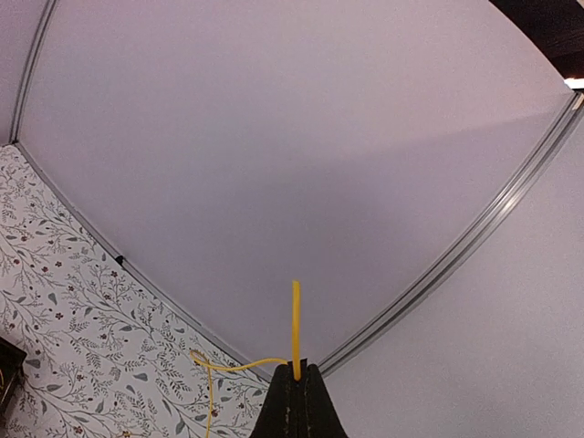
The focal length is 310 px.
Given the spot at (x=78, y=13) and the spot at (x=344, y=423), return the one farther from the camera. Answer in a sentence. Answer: It's the spot at (x=78, y=13).
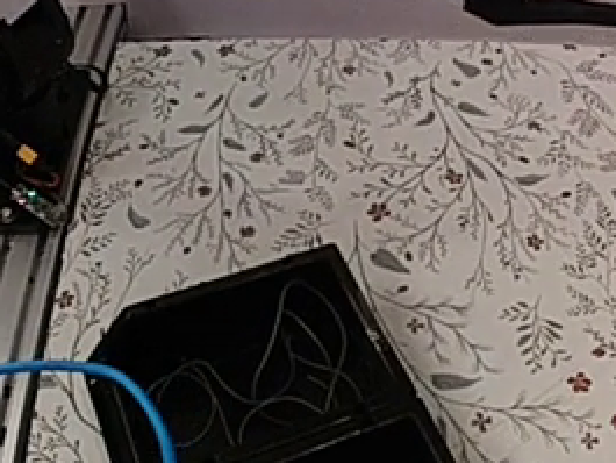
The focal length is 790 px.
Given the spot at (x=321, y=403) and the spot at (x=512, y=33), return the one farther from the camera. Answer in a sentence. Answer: It's the spot at (x=512, y=33).
